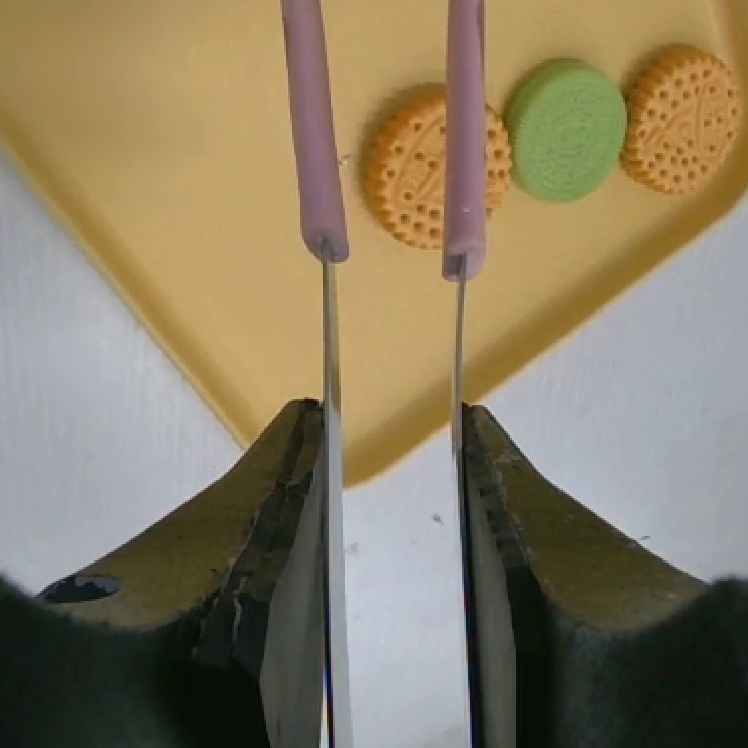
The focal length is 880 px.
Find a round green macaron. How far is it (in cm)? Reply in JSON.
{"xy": [569, 105], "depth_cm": 28.2}
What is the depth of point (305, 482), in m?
0.105
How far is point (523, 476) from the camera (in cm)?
10.7
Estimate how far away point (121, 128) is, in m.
0.232
